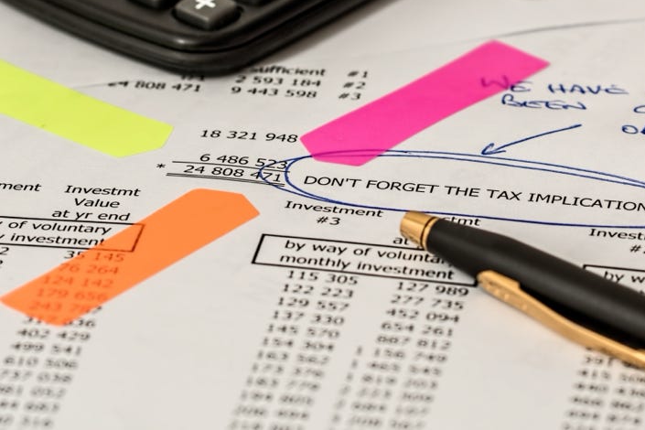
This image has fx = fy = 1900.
The blue arrow drawn on paper at (x=502, y=147) sits 378 mm from the camera.
In this image, the depth of the pen clip at (x=569, y=326) is roughly 335 mm.
